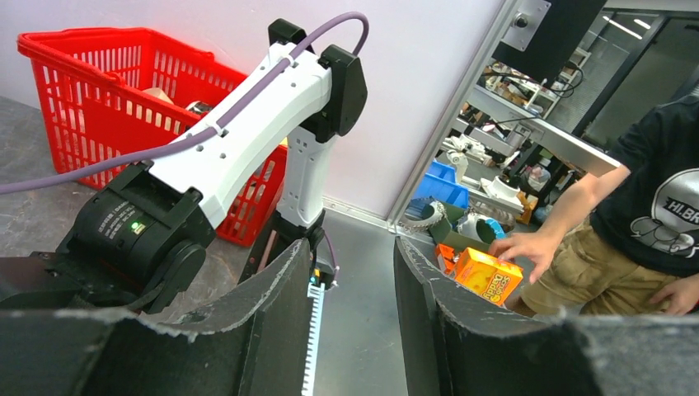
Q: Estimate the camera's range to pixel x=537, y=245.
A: 0.769 metres
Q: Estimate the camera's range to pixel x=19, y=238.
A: 0.517 metres
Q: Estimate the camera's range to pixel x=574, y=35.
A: 0.820 metres
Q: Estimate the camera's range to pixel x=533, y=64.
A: 0.886 metres
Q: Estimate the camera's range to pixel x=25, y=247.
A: 0.509 metres
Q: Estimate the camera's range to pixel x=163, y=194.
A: 0.258 metres
